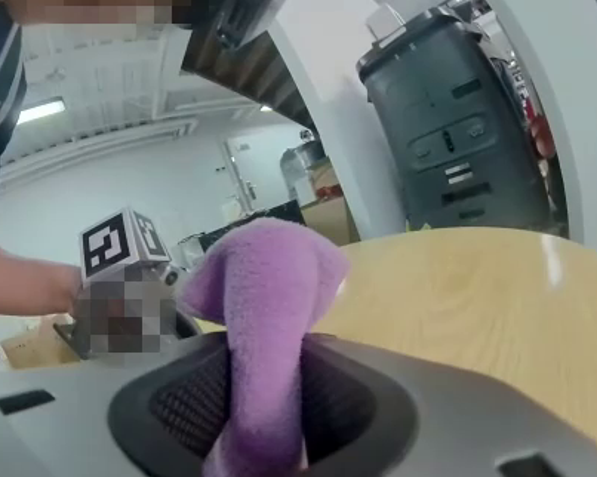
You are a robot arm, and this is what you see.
> Taking depth into account, what's the distance between pixel (83, 137) and pixel (328, 185)?
Options: 576 cm | 336 cm
336 cm
> what is distance of pixel (83, 137) to the camera
Options: 105 cm | 209 cm
209 cm
> I want to know how far pixel (308, 19) is from the camera.
Options: 271 cm | 452 cm | 98 cm | 163 cm
98 cm
> I need to know if pixel (258, 147) is closer than 300 cm to the camera.
Options: No | Yes
No
> Which is the more distant of pixel (191, 203) and pixel (328, 185)?
Options: pixel (328, 185) | pixel (191, 203)
pixel (191, 203)
> What's the range from the camera to pixel (231, 59)?
Options: 188 cm | 90 cm
188 cm
